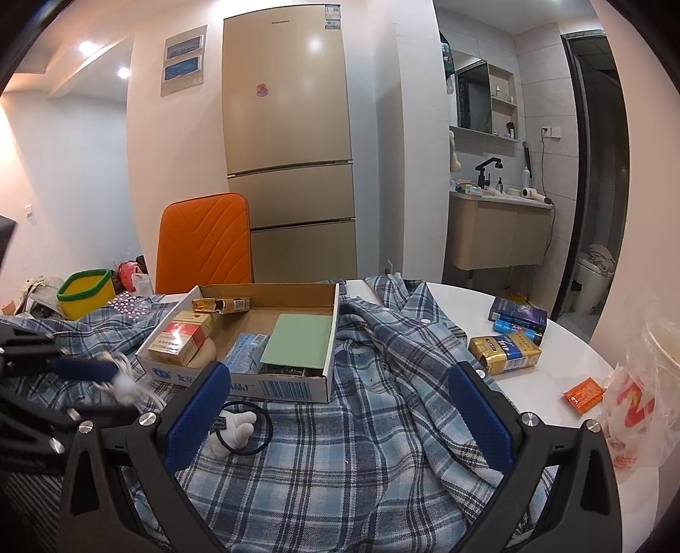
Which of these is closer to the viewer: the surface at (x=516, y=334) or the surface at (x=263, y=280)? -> surface at (x=516, y=334)
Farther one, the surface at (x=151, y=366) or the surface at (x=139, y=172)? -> surface at (x=139, y=172)
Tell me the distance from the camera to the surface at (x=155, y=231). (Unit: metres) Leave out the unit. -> 1.45
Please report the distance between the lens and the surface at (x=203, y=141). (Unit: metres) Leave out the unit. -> 1.26
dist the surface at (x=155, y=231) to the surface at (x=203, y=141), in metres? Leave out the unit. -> 0.70
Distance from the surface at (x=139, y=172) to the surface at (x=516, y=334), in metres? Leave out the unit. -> 2.03
